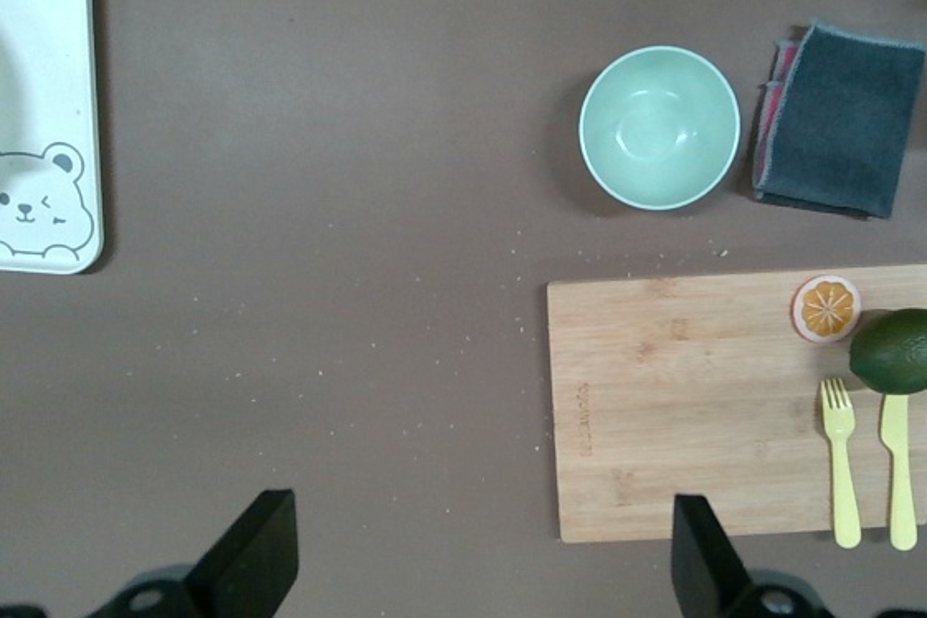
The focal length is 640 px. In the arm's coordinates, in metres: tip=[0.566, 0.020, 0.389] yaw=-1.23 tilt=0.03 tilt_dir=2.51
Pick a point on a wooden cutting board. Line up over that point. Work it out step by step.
Wooden cutting board: at (684, 377)
Spot straight below the gripper: (528, 285)
Error right in the image ≈ 0.132 m
Error up in the image ≈ -0.080 m
Image right, in the arm's axes = (cos(yaw), sin(yaw)) = (cos(-1.23), sin(-1.23)) = (0.334, -0.942)
Image up, in the arm's axes = (-sin(yaw), cos(yaw)) = (0.942, 0.334)
Move = error right × image right + error up × image up = 0.132 × (0.334, -0.942) + (-0.080) × (0.942, 0.334) = (-0.031, -0.151) m
Target = tip + move = (0.566, 0.020) + (-0.031, -0.151) = (0.535, -0.131) m
Distance to move = √((-0.031)² + (-0.151)²) = 0.154 m
Lined up to begin with (within 0.02 m)? 0.154 ≥ 0.02, so no
